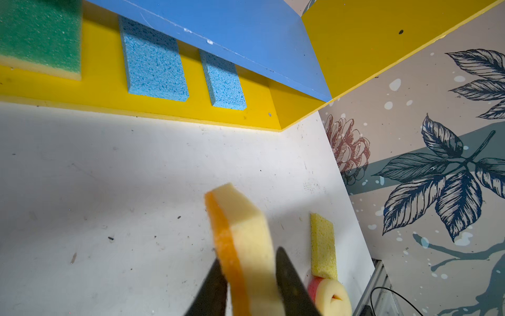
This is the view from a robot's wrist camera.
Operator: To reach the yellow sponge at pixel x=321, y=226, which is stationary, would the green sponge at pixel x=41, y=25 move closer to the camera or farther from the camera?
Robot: Farther
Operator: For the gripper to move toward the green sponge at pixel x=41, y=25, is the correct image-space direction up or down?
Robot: Up
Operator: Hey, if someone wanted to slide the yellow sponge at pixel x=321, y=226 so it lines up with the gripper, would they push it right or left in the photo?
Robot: Left
